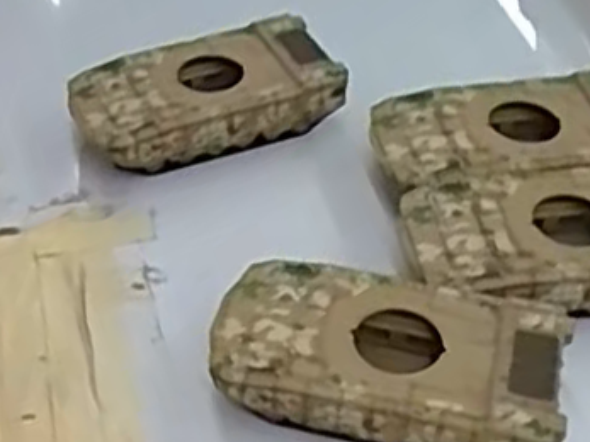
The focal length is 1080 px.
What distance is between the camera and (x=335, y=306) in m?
0.316

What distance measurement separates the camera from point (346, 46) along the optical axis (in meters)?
0.660

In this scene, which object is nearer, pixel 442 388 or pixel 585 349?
pixel 442 388

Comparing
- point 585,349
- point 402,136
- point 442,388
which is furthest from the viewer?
point 402,136

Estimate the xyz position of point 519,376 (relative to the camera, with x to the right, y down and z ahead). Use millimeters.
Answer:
(60, 42, 298)

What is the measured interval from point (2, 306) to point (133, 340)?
0.046m

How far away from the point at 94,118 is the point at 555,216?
6.41 inches

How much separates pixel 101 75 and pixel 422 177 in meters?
0.127

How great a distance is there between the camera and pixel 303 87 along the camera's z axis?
1.290 feet

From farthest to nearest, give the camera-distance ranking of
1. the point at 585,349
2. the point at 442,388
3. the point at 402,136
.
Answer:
the point at 402,136, the point at 585,349, the point at 442,388

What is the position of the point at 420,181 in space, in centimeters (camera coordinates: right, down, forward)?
(4.1, -1.3, 36.4)

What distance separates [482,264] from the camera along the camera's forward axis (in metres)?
0.334

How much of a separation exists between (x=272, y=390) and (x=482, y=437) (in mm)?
56

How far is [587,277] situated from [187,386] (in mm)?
124

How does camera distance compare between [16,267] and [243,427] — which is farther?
[16,267]

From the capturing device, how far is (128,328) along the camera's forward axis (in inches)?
13.33

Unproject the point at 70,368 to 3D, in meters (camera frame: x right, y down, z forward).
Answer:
(-0.068, 0.044, 0.323)

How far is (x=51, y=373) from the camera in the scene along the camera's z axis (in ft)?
1.048

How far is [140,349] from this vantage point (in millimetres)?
331

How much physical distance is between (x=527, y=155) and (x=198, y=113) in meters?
0.114

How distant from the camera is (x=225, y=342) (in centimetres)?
30.9

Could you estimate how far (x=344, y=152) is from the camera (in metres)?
0.402
